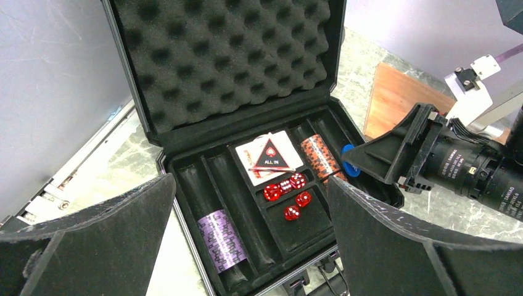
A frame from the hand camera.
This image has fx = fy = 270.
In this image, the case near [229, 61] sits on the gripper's left.
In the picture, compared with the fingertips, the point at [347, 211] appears lower.
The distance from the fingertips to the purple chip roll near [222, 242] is 0.200m.
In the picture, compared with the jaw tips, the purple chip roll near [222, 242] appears lower.
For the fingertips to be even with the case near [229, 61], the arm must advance 0.239m.
